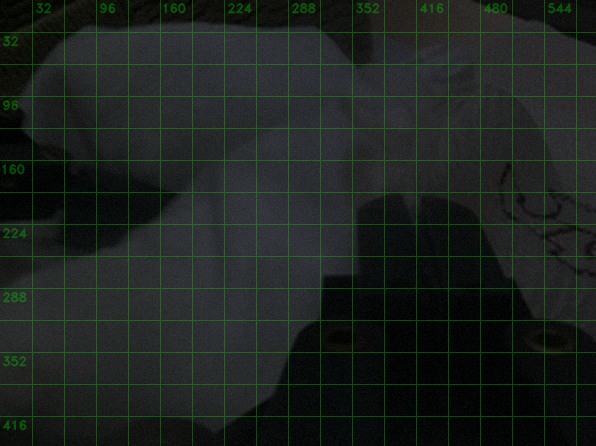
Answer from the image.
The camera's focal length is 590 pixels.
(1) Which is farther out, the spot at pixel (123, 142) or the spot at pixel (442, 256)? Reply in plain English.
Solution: Farther: the spot at pixel (123, 142)
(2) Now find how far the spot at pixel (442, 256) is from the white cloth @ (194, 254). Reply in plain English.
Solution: Somewhere around 5.9 cm.
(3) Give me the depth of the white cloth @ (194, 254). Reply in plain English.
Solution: About 12.6 cm.
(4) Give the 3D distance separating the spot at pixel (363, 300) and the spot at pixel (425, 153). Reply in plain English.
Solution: About 6.7 cm, straight-line.
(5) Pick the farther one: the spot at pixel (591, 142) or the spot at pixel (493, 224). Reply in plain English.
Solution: The spot at pixel (591, 142), I'd say.
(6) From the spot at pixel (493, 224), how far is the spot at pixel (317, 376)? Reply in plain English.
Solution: That's roughly 10.0 cm.
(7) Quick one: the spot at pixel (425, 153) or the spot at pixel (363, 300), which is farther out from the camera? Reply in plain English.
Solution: The spot at pixel (425, 153).
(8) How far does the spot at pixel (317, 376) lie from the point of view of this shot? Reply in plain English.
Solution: The spot at pixel (317, 376) sits about 6.4 cm away.
